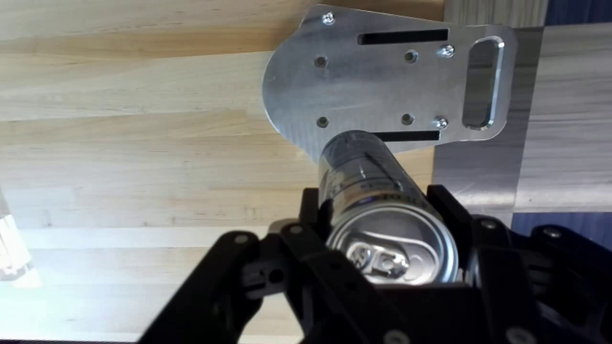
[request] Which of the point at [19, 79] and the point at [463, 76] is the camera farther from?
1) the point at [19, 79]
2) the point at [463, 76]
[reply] 1
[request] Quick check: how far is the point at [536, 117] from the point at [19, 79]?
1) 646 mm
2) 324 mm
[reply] 1
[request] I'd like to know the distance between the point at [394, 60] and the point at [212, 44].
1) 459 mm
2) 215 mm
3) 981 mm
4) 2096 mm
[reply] 2
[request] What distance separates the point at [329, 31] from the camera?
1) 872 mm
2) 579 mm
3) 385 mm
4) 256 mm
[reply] 3
